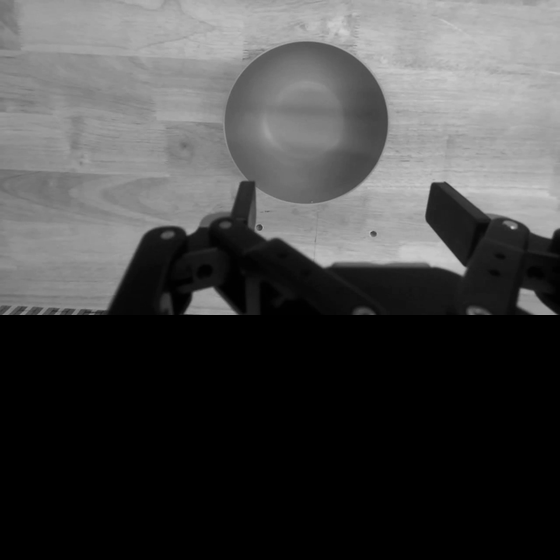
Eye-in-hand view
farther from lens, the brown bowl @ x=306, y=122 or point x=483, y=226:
brown bowl @ x=306, y=122
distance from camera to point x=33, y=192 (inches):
17
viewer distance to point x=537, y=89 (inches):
15
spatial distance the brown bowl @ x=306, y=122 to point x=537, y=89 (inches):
11
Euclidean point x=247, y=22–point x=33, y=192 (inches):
15
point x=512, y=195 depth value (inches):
17
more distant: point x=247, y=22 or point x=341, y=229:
point x=341, y=229
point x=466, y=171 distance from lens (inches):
17
